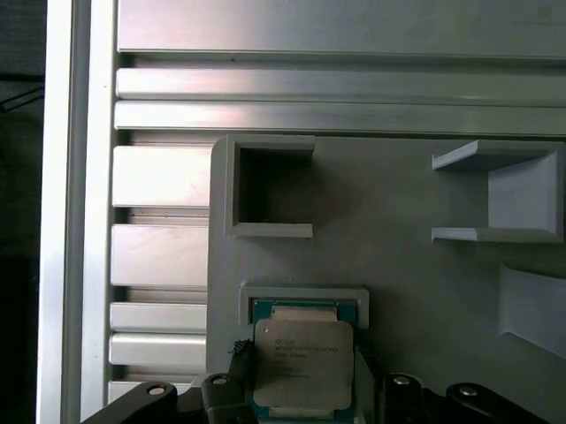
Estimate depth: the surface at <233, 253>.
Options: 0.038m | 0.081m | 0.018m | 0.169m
0.169m
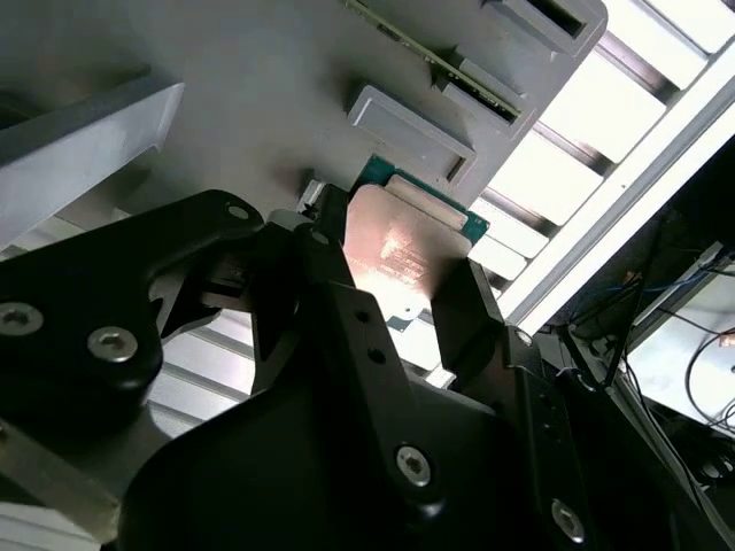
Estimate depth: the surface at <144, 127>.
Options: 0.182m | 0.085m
0.182m
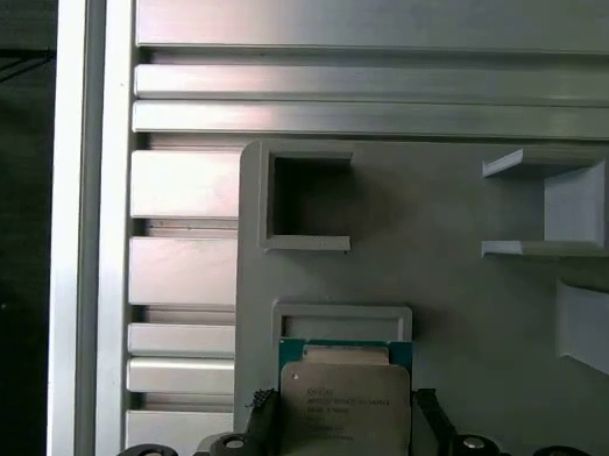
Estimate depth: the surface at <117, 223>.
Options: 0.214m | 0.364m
0.214m
